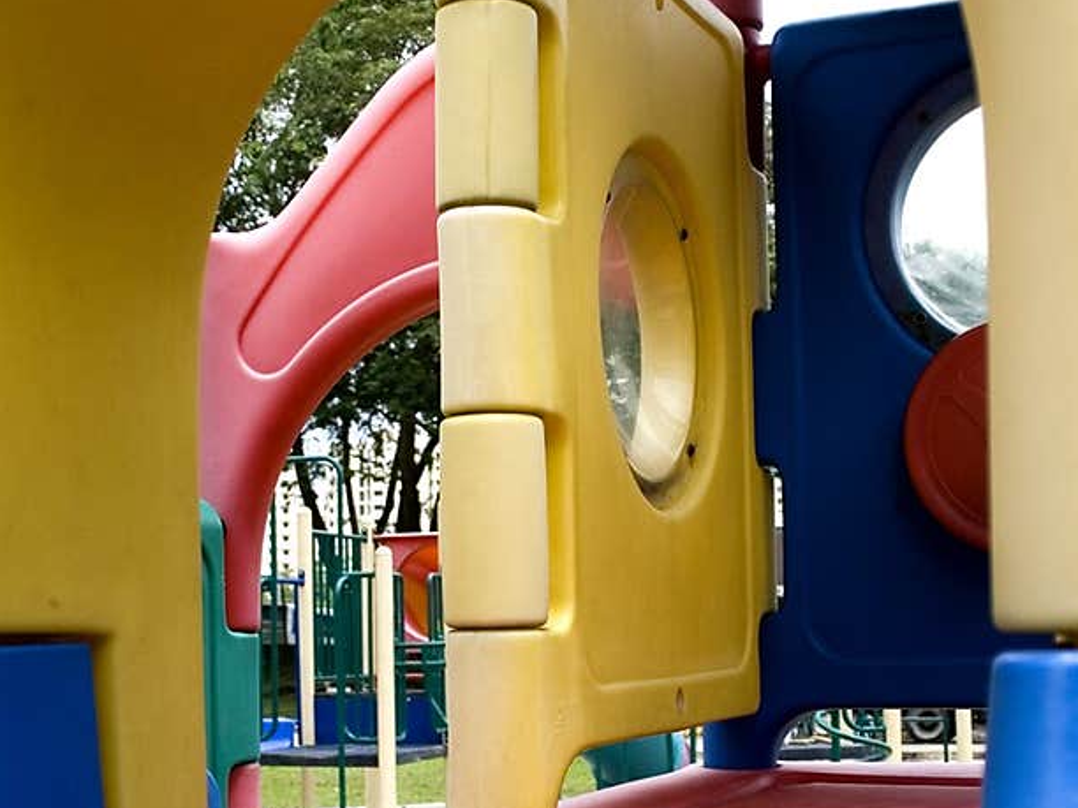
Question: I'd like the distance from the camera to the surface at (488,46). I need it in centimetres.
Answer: 237.0 cm

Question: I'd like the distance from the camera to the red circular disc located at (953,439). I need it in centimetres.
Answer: 278.0 cm

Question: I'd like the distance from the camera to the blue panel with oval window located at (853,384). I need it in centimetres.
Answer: 289.8 cm

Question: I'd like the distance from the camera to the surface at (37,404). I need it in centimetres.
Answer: 151.5 cm

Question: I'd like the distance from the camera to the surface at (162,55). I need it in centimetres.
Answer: 155.3 cm

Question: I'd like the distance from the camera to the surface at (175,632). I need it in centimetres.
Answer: 160.0 cm

